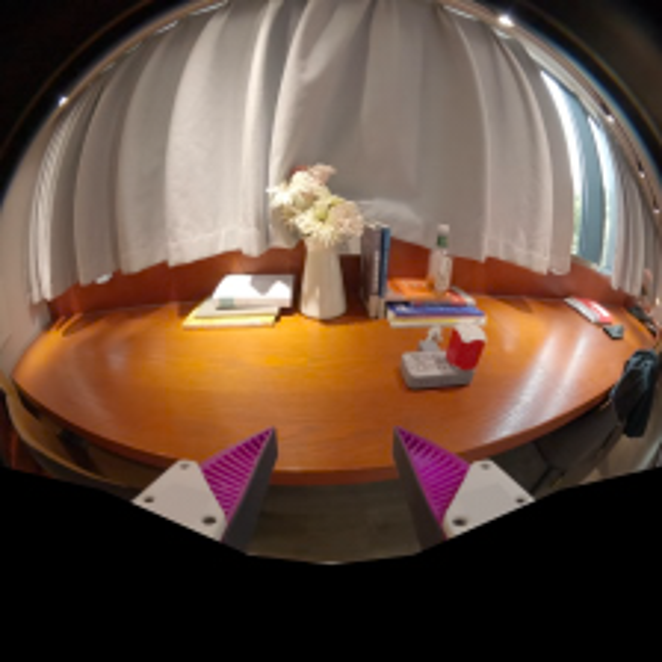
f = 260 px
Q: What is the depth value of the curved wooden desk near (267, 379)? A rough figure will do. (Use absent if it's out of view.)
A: I'd say 48 cm.
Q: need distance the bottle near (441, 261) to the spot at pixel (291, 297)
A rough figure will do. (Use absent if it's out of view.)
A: 42 cm
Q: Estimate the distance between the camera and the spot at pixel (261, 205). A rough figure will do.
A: Maybe 56 cm.
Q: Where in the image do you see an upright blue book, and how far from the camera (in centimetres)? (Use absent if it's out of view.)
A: (385, 258), 61 cm
